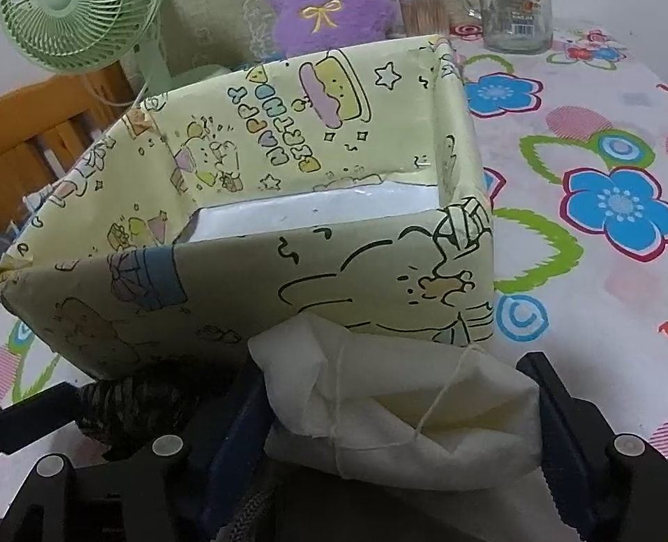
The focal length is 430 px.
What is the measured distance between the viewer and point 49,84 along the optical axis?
23.09 inches

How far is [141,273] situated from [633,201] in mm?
253

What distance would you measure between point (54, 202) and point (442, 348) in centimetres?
19.2

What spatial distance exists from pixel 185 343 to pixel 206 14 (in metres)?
0.57

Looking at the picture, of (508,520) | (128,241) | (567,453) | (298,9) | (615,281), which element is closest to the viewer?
(567,453)

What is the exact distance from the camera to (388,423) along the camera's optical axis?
0.317 feet

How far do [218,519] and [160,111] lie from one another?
241mm

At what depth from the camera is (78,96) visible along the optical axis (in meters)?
0.60

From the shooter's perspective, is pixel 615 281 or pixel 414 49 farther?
pixel 414 49

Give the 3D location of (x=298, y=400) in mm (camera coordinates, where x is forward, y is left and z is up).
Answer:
(97, 9, -30)

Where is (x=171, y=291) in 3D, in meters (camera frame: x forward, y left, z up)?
(0.119, 0.047, -0.006)

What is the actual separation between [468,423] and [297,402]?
1.61 inches

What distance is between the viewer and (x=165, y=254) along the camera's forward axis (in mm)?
113

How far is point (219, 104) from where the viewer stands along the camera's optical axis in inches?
9.17

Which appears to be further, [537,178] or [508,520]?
[537,178]

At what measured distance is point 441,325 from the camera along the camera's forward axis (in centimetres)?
11.9

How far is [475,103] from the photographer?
326mm

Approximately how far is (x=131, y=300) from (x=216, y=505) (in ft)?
0.25

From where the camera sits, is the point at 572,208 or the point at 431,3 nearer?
the point at 572,208

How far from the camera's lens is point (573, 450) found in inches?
2.75

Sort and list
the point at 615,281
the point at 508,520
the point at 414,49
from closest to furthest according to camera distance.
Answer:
the point at 508,520 < the point at 615,281 < the point at 414,49

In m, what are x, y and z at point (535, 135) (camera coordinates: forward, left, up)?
(0.274, -0.143, 0.098)

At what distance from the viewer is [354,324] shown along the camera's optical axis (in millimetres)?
123
